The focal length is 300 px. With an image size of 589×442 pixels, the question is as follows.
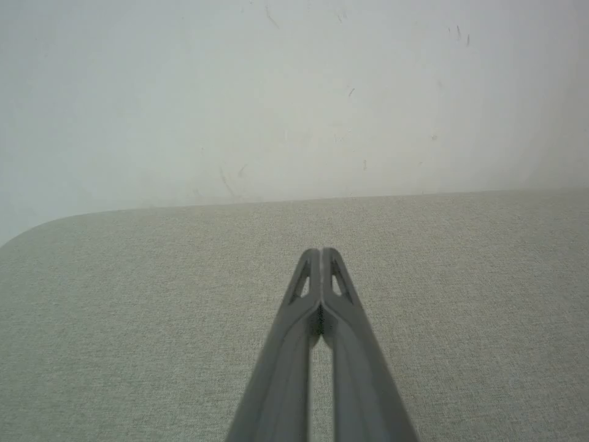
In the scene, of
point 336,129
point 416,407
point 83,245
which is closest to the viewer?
point 416,407

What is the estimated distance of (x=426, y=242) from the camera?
12.11 inches

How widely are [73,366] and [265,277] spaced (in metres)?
0.150

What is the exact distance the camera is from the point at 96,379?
0.720ft

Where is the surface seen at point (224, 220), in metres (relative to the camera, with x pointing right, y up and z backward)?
(-0.086, 0.001, -0.386)

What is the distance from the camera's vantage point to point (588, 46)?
1.363ft

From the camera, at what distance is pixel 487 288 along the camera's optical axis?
0.245m

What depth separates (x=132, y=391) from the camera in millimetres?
207

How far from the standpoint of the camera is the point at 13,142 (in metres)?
0.539

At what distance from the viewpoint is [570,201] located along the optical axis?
13.48 inches

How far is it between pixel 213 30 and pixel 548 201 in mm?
521

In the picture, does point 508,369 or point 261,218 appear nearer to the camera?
point 508,369

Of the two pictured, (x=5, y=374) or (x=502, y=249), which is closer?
(x=5, y=374)

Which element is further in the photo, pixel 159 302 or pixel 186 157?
pixel 186 157

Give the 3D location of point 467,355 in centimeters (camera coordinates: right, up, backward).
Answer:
(12.1, -9.5, -20.0)

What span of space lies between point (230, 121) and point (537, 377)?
0.509 meters

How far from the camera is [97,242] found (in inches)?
15.08

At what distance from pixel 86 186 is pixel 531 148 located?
84.2 cm

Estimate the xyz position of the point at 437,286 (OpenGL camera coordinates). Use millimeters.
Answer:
(125, -58, -253)

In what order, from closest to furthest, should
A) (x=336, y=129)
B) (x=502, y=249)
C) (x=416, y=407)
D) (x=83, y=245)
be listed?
1. (x=416, y=407)
2. (x=502, y=249)
3. (x=83, y=245)
4. (x=336, y=129)

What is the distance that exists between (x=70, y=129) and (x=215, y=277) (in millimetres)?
435

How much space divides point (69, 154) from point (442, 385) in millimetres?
648

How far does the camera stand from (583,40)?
41.1 cm
